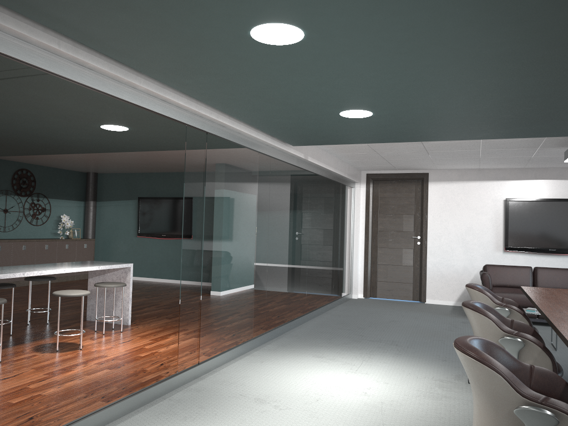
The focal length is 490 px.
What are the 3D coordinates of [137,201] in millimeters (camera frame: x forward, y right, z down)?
(10224, -3049, -248)

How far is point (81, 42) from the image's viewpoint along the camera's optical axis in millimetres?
2422

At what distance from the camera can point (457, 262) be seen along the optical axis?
25.9 feet

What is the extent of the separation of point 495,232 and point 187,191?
19.0 ft

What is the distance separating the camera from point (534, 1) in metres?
1.86

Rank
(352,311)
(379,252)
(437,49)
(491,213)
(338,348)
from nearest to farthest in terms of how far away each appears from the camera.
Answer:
(437,49) < (338,348) < (352,311) < (491,213) < (379,252)

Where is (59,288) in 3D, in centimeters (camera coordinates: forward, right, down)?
(848, -387, 131)

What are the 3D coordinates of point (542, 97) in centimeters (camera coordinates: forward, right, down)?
(313, 165, -74)

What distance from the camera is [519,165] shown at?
24.0 feet

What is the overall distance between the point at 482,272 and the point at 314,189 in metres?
2.59

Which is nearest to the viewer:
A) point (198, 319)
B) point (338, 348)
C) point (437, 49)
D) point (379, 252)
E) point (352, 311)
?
point (437, 49)

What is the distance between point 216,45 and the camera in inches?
94.6

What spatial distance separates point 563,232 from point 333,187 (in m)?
3.48

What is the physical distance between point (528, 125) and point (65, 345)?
14.7 ft

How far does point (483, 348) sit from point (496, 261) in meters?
6.38

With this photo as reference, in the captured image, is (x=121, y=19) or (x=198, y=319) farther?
(x=198, y=319)

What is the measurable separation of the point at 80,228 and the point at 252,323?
7.05m

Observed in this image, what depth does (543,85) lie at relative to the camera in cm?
288

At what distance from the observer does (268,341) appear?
16.4ft

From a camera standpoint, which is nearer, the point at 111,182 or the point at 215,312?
the point at 215,312

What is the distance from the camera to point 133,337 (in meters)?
4.99

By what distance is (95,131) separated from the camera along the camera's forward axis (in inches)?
188

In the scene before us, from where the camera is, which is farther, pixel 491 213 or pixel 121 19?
pixel 491 213
